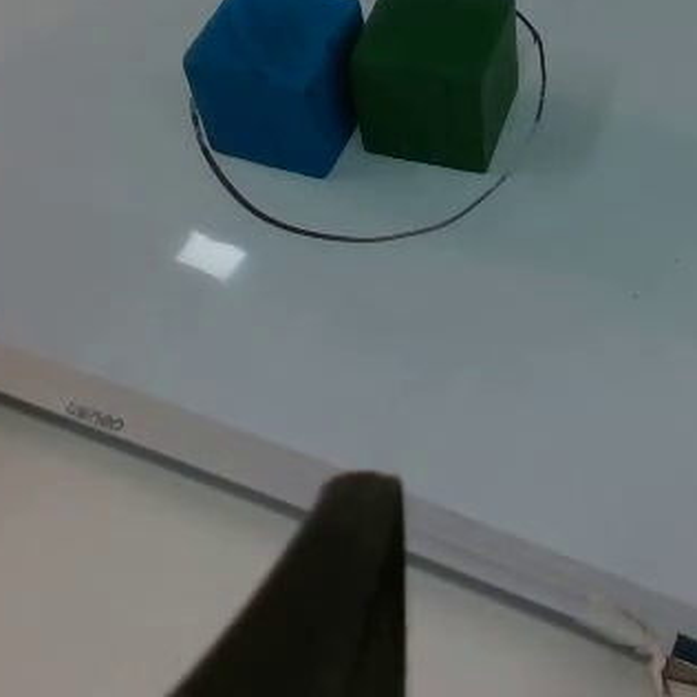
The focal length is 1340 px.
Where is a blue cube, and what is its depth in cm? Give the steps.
Pixel: (270, 58)
Edges: (188, 50), (348, 91)
Size in pixels = sqrt((348 - 188)^2 + (91 - 50)^2) = 165 px
Real size: about 5.9 cm
Distance = focal length * real size / size in pixels = 1340 * 5.9 / 165 = 47.9 cm
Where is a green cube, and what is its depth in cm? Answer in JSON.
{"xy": [435, 51], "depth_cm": 46.8}
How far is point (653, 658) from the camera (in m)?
0.375
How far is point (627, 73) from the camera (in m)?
0.531
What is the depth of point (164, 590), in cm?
40.4
